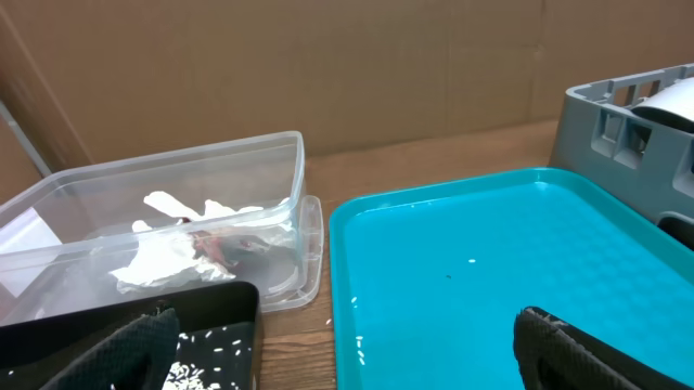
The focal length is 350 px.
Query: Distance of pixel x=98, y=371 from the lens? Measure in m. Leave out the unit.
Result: 0.066
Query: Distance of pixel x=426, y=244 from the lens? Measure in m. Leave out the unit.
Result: 0.368
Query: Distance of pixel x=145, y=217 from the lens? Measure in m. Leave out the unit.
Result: 0.465
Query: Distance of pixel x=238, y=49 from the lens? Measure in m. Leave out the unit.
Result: 0.535
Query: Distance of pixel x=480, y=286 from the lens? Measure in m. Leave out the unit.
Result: 0.308
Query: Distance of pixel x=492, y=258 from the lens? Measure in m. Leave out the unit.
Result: 0.336
